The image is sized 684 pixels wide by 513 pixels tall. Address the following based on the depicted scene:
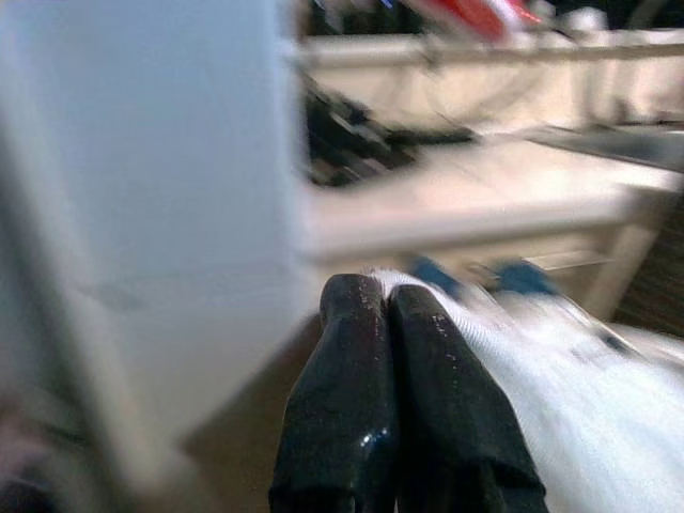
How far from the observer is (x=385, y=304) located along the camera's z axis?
0.281 feet

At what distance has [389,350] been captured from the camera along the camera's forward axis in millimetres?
70

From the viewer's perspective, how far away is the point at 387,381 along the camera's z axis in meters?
0.061

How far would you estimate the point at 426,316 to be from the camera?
76 mm

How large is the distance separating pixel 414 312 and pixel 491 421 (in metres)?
0.025

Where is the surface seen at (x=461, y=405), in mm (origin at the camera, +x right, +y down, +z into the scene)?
(16, 20, 59)

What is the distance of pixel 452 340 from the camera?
0.229ft

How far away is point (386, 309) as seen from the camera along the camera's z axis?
0.085 m

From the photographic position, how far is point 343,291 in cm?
8.4

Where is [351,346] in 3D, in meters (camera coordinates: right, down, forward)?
(0.001, 0.014, 0.066)

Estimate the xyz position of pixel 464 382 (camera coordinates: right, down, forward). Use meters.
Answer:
(0.017, 0.018, 0.062)

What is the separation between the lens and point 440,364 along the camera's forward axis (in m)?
0.064

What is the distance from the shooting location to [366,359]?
0.209ft
